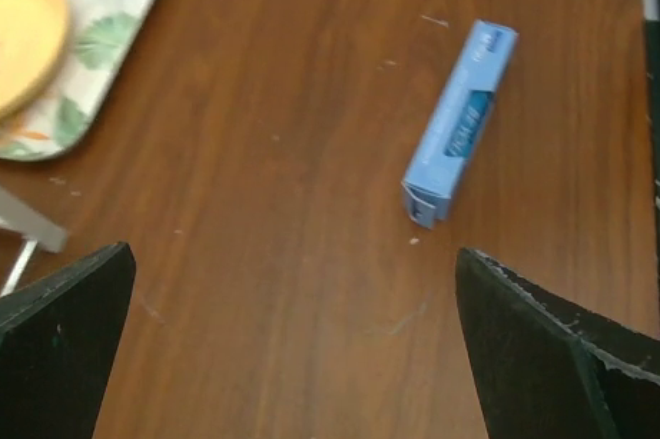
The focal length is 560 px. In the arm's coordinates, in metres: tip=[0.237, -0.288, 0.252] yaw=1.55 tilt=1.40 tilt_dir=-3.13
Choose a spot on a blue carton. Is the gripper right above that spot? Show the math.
Blue carton: pixel (448, 143)
Going straight down, the gripper lands at: (362, 404)
Offset right in the image ≈ 0.070 m
Offset up in the image ≈ 0.163 m
Image right, in the arm's axes = (cos(yaw), sin(yaw)) = (cos(1.55), sin(1.55)) = (0.021, 1.000)
Image up, in the arm's axes = (-sin(yaw), cos(yaw)) = (-1.000, 0.021)
Move = offset right × image right + offset up × image up = 0.070 × (0.021, 1.000) + 0.163 × (-1.000, 0.021) = (-0.162, 0.073) m
Goal = tip + move = (0.237, -0.288) + (-0.162, 0.073) = (0.075, -0.215) m
Length of the move = √((-0.162)² + 0.073²) = 0.178 m
Lined up (within 0.02 m)? 0.178 ≥ 0.02, so no
